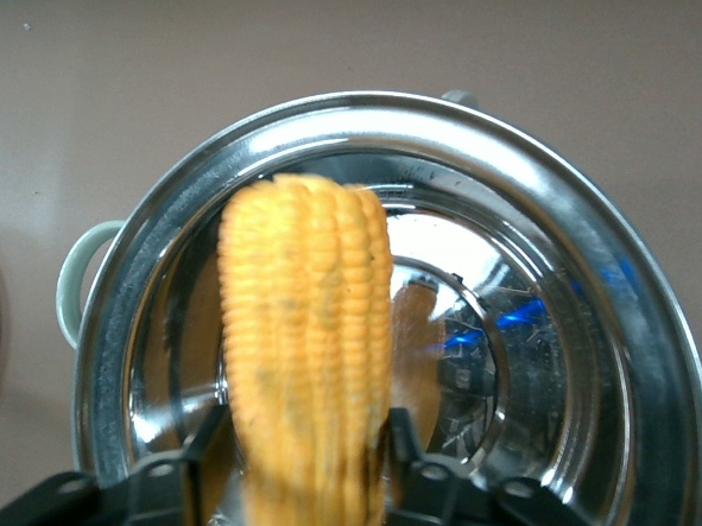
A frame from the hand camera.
How far away from the viewer does the spot at (x=341, y=42) sit, in m? 0.338
From where this photo was taken, how far away is the spot at (x=273, y=94), in m? 0.350
Need the closer of the spot at (x=564, y=207) and the spot at (x=550, y=350) to the camera. spot at (x=564, y=207)
